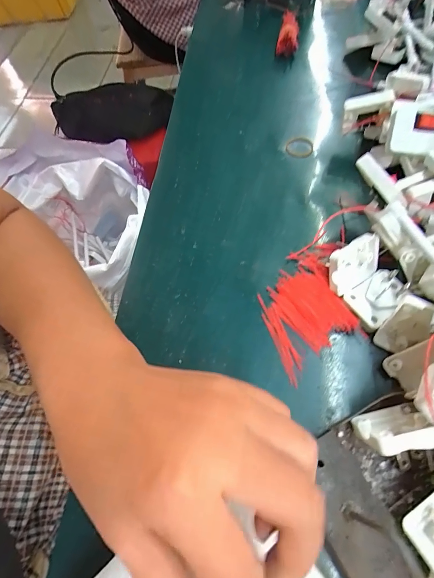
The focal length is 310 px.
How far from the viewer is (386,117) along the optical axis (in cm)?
32.6

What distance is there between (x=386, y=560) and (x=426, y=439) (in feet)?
0.23

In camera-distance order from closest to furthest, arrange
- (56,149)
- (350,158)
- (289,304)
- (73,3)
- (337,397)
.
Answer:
(337,397) → (289,304) → (350,158) → (56,149) → (73,3)

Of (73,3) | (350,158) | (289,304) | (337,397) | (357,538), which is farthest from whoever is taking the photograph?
(73,3)

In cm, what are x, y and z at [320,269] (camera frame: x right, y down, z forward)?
(9.2, -1.8, 28.0)

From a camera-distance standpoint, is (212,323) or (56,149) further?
(56,149)

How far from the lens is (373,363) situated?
9.74 inches

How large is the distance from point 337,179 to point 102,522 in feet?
1.15

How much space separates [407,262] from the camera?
9.83 inches

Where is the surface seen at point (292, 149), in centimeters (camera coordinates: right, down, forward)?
(8.7, -16.1, 36.2)

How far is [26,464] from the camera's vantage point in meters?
0.25

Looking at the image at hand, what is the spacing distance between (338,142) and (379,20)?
7.14 inches

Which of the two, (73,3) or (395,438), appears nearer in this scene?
(395,438)

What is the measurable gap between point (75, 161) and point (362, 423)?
25.73 inches

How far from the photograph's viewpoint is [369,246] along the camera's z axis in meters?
0.26

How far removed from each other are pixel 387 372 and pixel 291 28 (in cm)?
46.9

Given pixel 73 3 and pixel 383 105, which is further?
pixel 73 3

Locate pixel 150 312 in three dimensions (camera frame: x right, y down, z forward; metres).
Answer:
(-0.059, 0.021, 0.277)

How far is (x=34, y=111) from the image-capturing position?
2233 mm

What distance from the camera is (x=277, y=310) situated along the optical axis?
0.27m

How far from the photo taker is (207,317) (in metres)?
0.27

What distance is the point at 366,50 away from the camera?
1.418 ft

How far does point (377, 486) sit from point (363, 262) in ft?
0.54
